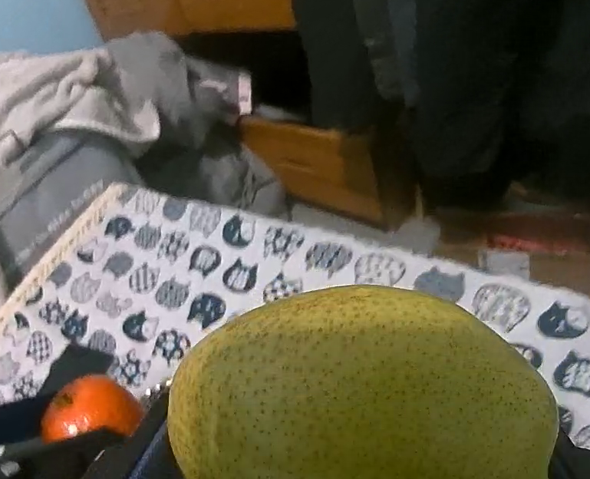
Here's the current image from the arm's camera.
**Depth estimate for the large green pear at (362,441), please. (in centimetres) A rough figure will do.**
about 7 cm

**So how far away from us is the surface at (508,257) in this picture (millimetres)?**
about 643 mm

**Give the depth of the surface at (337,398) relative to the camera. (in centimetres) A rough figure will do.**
about 7 cm

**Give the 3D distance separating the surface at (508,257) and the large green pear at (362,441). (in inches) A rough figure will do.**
about 26 in

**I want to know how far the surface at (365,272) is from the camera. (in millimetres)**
about 387 mm

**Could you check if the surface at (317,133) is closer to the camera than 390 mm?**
no

